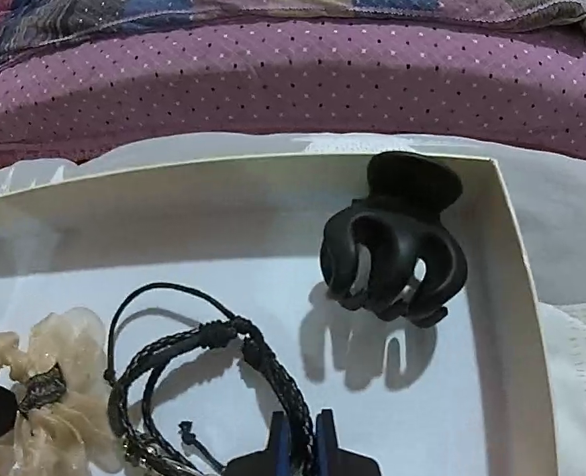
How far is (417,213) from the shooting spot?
128mm

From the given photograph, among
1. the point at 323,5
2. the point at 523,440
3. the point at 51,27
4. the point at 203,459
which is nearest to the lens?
the point at 523,440

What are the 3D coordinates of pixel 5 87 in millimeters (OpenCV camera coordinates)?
(-698, -409, 795)

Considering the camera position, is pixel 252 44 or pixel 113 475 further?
pixel 252 44

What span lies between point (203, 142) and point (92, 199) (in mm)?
72

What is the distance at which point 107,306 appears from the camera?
0.504 ft

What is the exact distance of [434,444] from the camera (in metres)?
0.119

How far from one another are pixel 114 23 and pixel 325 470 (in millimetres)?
955

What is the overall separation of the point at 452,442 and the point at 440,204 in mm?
80

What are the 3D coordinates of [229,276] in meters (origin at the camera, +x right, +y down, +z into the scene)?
(-0.024, 0.015, 0.156)

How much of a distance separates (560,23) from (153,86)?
0.839 m

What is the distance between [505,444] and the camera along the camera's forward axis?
110 mm

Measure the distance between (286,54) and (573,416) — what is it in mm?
729

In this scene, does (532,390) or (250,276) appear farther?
(250,276)

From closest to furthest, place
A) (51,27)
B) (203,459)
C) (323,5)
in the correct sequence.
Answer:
1. (203,459)
2. (323,5)
3. (51,27)

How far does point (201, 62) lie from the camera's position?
731 millimetres

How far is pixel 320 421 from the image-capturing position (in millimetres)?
110

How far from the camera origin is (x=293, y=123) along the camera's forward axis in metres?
0.824

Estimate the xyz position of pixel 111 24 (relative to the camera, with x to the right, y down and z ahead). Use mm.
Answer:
(-390, -489, 766)

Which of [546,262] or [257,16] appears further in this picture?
[257,16]

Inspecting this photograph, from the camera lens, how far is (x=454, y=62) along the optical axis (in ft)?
2.211

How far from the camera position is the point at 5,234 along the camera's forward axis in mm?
161

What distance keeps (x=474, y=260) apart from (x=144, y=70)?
30.68 inches
